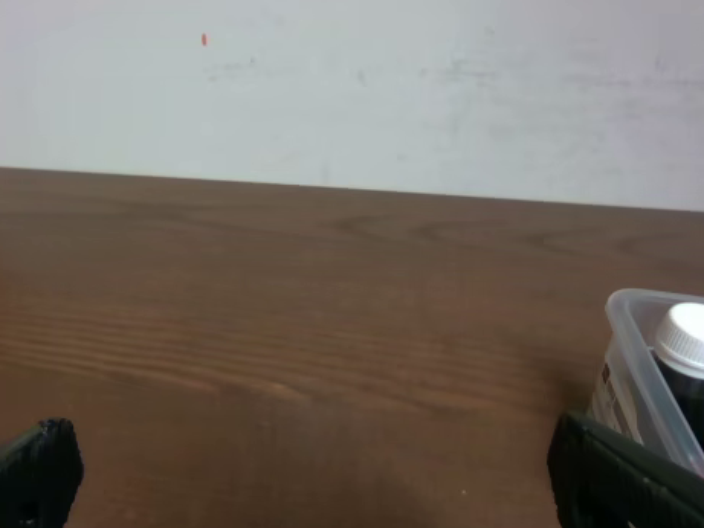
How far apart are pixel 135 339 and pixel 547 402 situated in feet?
0.96

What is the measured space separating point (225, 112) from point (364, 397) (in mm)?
399

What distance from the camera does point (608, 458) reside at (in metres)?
0.08

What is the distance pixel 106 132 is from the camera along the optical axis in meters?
0.59

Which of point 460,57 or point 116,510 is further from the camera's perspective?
point 460,57

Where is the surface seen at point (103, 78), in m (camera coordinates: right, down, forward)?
(-0.296, -0.221, 0.562)

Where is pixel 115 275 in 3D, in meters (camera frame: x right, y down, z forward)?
(-0.212, 0.010, 0.426)

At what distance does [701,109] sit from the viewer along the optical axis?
0.56 meters

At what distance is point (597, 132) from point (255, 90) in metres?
0.39

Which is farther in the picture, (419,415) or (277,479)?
(419,415)

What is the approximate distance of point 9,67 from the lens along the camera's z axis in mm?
558

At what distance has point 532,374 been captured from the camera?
36.1cm

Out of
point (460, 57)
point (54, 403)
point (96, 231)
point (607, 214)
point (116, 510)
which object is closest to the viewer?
point (116, 510)

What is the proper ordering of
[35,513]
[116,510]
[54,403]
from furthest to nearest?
[54,403]
[116,510]
[35,513]

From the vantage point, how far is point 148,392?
0.32 meters

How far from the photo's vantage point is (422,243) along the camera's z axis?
0.52 m

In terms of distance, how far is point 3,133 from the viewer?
60.1 cm

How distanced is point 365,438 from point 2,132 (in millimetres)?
616

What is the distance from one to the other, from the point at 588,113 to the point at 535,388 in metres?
0.35

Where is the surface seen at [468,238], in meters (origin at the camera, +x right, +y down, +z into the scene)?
(0.119, -0.026, 0.528)

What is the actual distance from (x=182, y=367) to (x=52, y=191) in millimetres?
372

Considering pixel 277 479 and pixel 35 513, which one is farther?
pixel 277 479

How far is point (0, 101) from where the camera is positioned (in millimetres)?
579
